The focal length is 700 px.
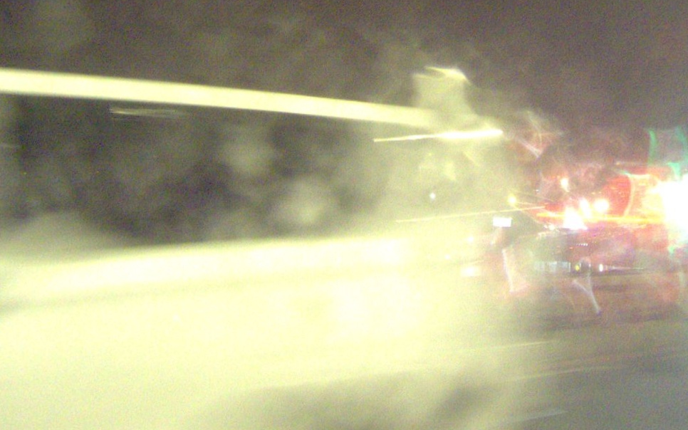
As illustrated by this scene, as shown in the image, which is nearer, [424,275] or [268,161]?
[268,161]

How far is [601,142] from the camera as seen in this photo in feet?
11.0

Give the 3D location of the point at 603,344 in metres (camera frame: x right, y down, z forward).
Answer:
(2.80, 1.34, 7.46)

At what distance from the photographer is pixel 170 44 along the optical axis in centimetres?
255

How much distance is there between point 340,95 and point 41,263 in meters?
1.37

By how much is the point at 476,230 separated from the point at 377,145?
2.12 feet

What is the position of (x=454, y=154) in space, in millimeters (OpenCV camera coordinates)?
(525, -276, 3304)

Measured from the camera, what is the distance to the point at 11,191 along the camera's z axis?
2.57 meters

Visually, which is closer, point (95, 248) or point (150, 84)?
point (95, 248)

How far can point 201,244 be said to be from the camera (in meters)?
2.54

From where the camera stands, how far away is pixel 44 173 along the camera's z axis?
2.37m

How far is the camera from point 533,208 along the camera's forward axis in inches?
137

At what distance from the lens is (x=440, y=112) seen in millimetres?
3275

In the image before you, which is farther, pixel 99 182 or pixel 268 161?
pixel 268 161

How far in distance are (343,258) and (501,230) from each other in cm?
89

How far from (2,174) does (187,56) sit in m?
0.80

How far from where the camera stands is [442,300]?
306 centimetres

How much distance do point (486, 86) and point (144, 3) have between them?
5.62 ft

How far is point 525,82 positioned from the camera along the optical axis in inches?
135

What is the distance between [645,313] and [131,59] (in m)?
8.22

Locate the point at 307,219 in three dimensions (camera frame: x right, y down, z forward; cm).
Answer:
(-14, 2, 278)

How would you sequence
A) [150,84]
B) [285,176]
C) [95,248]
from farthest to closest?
[285,176] > [150,84] > [95,248]

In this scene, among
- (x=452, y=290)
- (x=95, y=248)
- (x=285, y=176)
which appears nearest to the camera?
(x=95, y=248)
